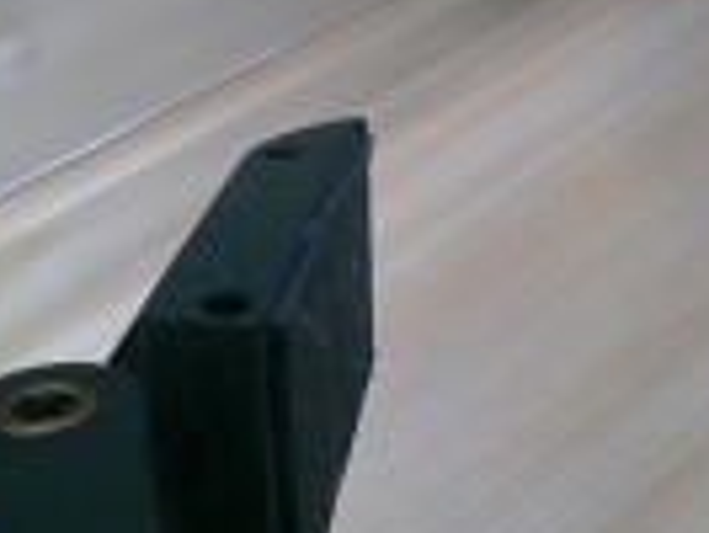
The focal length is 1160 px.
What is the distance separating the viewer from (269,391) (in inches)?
3.13

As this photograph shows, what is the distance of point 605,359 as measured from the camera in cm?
19.8

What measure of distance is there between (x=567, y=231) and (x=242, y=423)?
14.3 centimetres

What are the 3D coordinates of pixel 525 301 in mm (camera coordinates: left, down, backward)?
(-31, 6, -206)

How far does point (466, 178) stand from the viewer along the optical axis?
22.2 cm

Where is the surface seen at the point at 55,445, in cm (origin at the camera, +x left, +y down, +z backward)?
(1.7, 1.1, -7.4)

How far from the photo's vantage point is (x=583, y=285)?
207 millimetres

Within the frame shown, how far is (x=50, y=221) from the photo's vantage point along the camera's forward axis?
8.66 inches

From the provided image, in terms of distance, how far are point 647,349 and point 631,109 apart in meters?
0.057

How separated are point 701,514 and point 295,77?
0.117m

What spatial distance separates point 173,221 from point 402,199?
4.2 cm

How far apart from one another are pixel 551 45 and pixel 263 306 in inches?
6.93

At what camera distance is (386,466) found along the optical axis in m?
0.190

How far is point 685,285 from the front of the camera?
206 millimetres

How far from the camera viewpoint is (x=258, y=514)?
0.270 feet

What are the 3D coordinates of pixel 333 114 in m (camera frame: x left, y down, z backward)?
(0.003, -0.030, -0.232)

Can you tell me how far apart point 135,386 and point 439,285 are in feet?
0.438

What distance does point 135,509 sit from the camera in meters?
0.068
